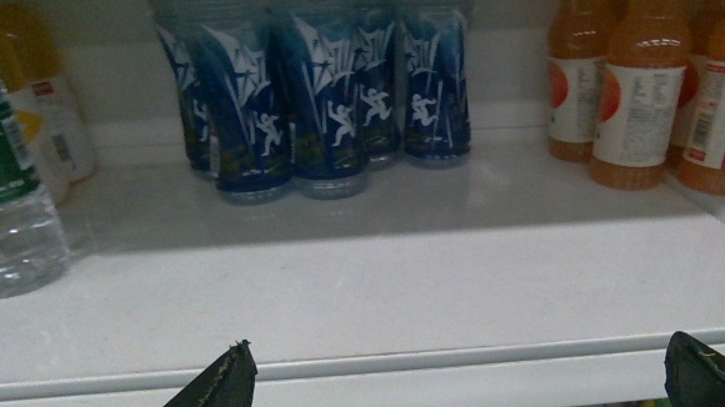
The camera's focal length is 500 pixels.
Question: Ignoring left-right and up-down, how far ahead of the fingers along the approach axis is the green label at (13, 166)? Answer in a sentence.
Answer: The approach-axis offset between the TCP and the green label at (13, 166) is 8.2 inches.

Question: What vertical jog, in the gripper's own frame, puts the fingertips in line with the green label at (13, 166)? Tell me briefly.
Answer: The gripper should go 1.4 inches down.

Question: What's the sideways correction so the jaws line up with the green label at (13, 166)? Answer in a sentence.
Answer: Measured left/right from the fingertips, the green label at (13, 166) sits 9.7 inches left.

